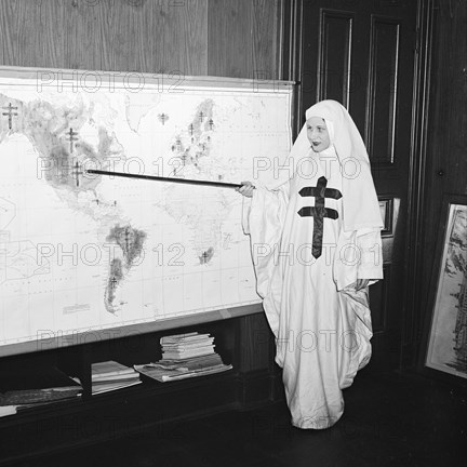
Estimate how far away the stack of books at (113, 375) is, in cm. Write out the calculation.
Endpoints: (91, 384), (140, 374)
True size ≈ 21.5 cm
Size in the image = √((140 − 91)² + (384 − 374)²) = 50 px
Focal length ≈ 820 px
Depth = focal length × true size / size in the image = 820 × 21.5 / 50 = 352.6 cm
